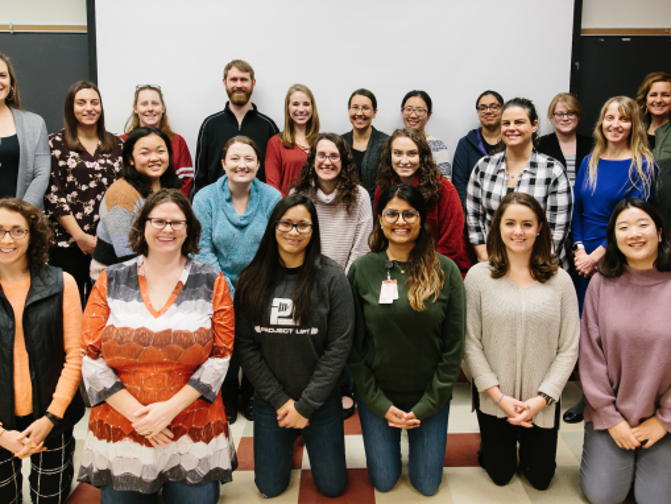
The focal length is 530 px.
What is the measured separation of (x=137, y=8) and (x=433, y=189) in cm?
262

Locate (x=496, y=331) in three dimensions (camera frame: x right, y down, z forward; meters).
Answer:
(0.67, 0.33, 2.19)

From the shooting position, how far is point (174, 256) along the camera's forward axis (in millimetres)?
1996

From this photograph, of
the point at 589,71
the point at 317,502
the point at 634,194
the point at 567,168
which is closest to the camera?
the point at 317,502

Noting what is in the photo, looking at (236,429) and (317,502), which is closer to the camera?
(317,502)

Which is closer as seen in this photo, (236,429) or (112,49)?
(236,429)

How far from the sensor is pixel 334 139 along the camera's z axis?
2.71 meters

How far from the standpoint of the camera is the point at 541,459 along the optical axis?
223 centimetres

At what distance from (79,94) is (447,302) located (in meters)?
2.25

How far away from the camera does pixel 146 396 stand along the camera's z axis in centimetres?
186

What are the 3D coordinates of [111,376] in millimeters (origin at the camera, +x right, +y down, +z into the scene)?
(-780, 433, 1838)

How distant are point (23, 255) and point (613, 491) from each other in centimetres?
250

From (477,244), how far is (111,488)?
84.5 inches

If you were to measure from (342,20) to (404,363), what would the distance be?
2.77 metres

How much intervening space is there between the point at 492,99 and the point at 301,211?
2120 millimetres

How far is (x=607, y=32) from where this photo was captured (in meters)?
4.00

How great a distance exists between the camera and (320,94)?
3.92 meters

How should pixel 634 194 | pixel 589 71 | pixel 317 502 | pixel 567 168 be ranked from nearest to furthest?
pixel 317 502, pixel 634 194, pixel 567 168, pixel 589 71

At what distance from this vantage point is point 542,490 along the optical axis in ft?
7.40

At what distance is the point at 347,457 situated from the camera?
99.2 inches

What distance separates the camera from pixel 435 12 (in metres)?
3.85

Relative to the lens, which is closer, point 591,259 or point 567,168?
point 591,259

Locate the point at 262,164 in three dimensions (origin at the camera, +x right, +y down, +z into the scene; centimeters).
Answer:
(-50, -60, 360)
